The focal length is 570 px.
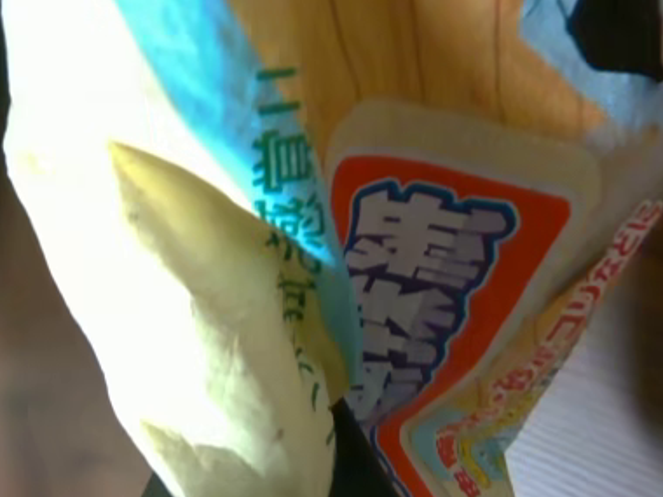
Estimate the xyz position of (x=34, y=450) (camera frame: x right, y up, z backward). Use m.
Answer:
(-0.226, -0.155, -0.404)

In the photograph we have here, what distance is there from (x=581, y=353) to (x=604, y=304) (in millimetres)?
19

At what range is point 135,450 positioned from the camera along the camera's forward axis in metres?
0.343

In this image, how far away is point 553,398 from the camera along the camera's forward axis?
0.728 feet

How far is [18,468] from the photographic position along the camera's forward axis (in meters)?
0.417

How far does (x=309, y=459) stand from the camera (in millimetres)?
66

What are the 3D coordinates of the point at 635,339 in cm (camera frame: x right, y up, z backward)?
(10.2, -3.1, -21.0)

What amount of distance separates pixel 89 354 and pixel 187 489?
0.341 metres

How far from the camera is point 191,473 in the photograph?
0.210ft

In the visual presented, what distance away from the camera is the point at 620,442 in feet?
0.697

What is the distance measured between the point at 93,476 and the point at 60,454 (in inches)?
1.61

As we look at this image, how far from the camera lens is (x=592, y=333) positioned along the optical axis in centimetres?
21.6

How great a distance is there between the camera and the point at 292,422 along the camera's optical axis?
0.066 meters

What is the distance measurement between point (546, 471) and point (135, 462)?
0.786ft

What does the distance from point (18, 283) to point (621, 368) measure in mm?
398

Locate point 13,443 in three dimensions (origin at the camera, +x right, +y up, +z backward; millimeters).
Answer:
(-253, -156, -419)

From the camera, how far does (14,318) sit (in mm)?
416
